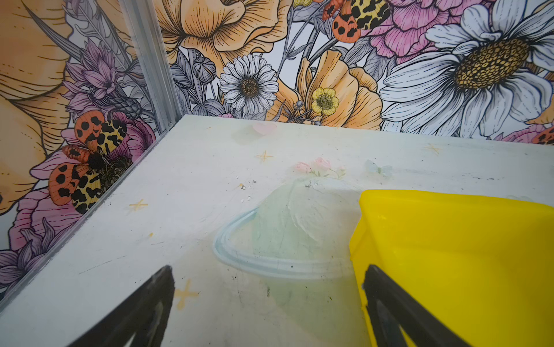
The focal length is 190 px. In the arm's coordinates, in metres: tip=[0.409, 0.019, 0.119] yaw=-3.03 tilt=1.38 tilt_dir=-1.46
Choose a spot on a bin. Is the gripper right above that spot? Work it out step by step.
Bin: pixel (449, 254)
Going straight down, the gripper lands at: (265, 344)
Error right in the picture ≈ 0.201 m
Error up in the picture ≈ 0.068 m
Picture right, in the arm's axes = (cos(yaw), sin(yaw)) = (cos(-3.03), sin(-3.03)) = (-0.994, -0.111)
Picture up, in the arm's axes = (-sin(yaw), cos(yaw)) = (0.111, -0.994)
Move = error right × picture right + error up × picture up = 0.201 × (-0.994, -0.111) + 0.068 × (0.111, -0.994) = (-0.192, -0.090) m
Target = tip + move = (0.409, 0.019) + (-0.192, -0.090) = (0.217, -0.071) m
Distance to move = √((-0.192)² + (-0.090)²) = 0.212 m
Lined up (within 0.02 m)? 0.212 ≥ 0.02, so no
